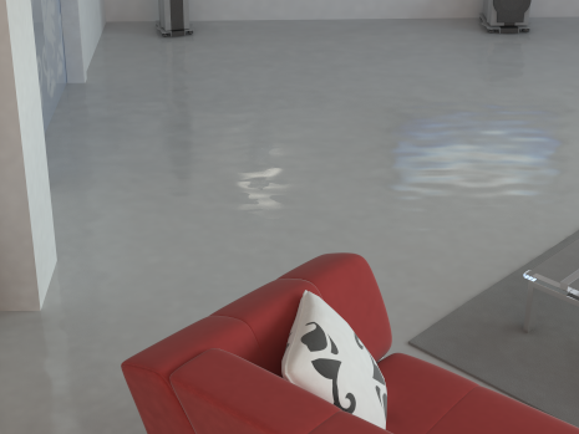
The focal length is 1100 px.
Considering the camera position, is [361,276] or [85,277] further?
[85,277]

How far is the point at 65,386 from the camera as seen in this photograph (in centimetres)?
399

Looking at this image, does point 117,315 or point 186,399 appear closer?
point 186,399

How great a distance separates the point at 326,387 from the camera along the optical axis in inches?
116

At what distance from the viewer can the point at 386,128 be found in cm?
603

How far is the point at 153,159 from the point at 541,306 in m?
2.18

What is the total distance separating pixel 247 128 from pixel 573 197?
5.80 feet

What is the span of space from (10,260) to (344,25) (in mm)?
3893

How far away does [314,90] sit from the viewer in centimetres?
653

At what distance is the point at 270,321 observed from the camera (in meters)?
3.14

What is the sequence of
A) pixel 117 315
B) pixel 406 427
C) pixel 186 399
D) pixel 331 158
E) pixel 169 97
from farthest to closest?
pixel 169 97
pixel 331 158
pixel 117 315
pixel 406 427
pixel 186 399

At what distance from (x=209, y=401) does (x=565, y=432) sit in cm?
108

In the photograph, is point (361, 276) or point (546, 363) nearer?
point (361, 276)

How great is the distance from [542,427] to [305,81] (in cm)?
378

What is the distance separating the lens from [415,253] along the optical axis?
4.85m

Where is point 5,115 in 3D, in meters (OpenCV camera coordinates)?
(-1.05, -0.38, 4.01)

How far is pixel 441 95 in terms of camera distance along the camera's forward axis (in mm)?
6463

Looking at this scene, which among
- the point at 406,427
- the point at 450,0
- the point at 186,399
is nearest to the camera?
the point at 186,399

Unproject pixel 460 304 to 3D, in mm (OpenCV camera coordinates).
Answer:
(682, 348, 4494)

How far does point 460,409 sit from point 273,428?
32.2 inches

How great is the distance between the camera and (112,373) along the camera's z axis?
160 inches

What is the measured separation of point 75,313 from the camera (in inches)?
173

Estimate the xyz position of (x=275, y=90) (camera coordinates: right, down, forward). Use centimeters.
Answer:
(-8, -75, 653)
